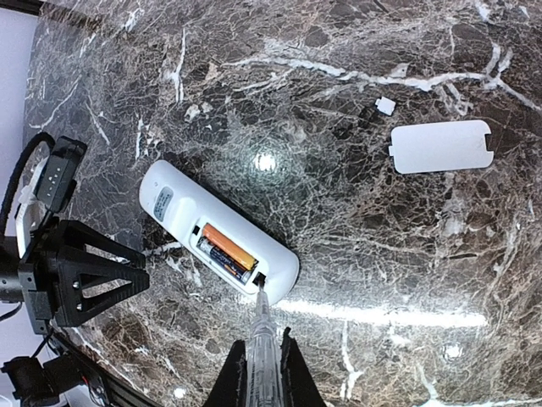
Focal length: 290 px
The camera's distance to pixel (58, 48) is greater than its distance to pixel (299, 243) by 16.2 cm.
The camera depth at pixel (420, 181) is 14.9 cm.
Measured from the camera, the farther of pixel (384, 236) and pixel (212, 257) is pixel (212, 257).
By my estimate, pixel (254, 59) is 19.0 cm from the camera.
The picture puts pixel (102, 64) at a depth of 28.1 cm.
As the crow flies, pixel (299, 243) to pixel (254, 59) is 13.2 cm.
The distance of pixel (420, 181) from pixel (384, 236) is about 3.9 cm.
